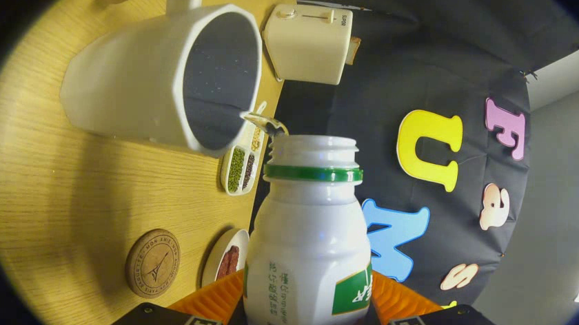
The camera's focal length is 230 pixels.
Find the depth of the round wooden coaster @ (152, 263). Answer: 156 millimetres
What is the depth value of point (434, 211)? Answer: 735 millimetres
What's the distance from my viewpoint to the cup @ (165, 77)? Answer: 49 millimetres
